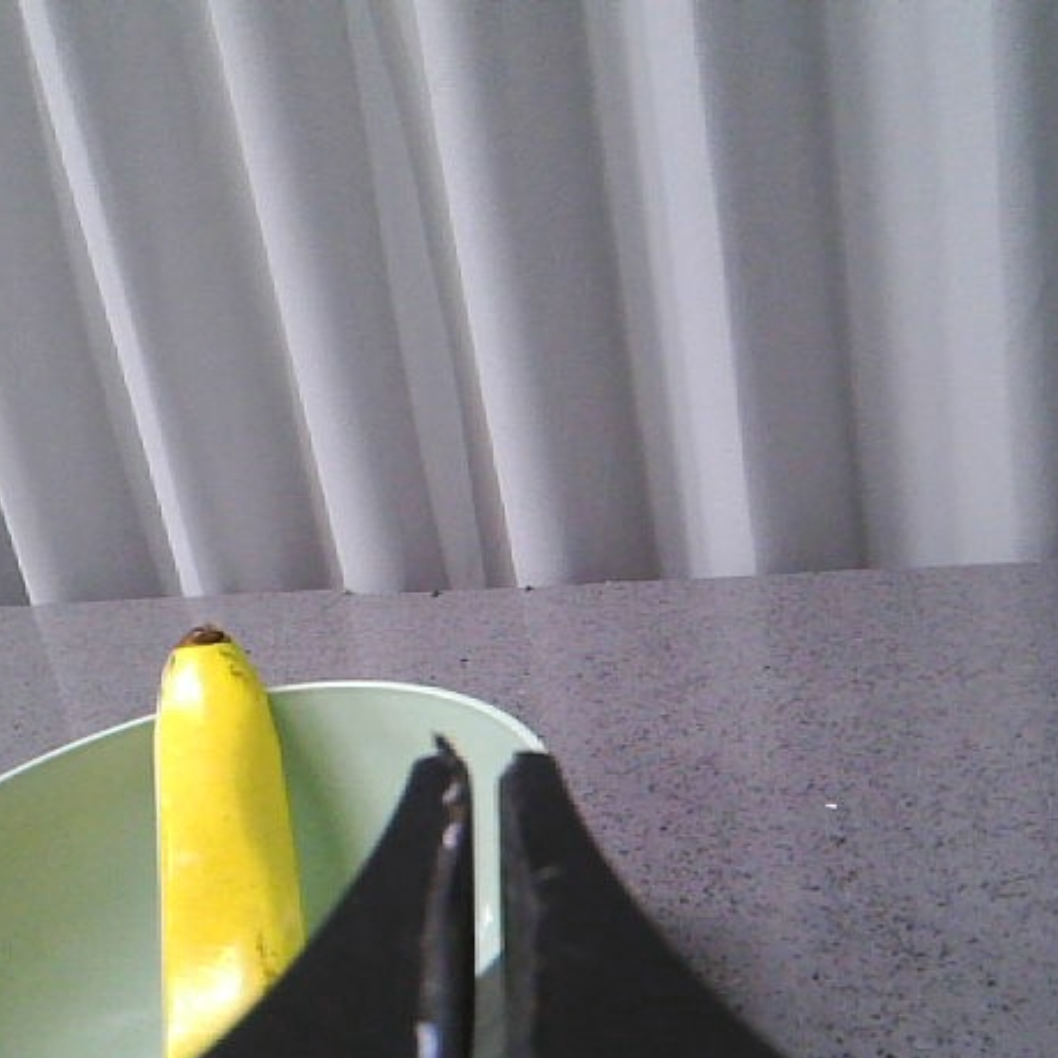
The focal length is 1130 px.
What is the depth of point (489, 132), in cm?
64.4
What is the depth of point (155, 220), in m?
0.740
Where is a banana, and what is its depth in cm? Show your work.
Location: (229, 863)
Opposite edges: (159, 851), (293, 847)
Apparent span = sqrt((293 - 159)**2 + (851 - 847)**2) = 134 px
Physical span ~ 3.9 cm
Distance = focal length * physical span / apparent span = 1130 * 3.9 / 134 = 32.9 cm
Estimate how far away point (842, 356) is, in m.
0.644
